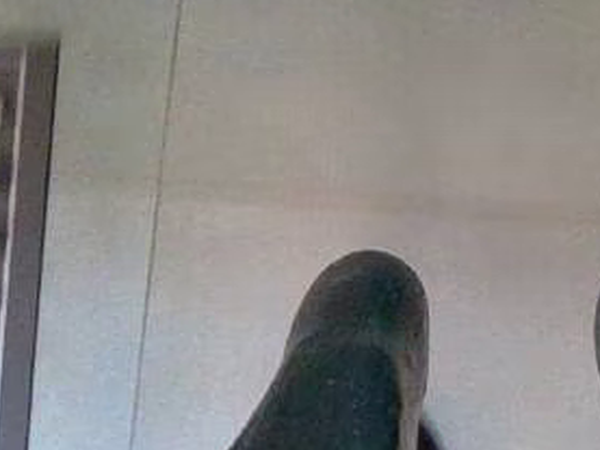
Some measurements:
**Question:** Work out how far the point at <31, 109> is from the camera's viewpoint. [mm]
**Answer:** 775 millimeters.

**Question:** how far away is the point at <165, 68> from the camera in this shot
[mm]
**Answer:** 749 millimeters.

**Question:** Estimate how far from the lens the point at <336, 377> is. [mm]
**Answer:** 69 millimeters.

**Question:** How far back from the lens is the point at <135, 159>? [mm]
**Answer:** 744 millimeters.

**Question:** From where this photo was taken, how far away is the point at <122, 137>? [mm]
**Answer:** 750 millimeters.

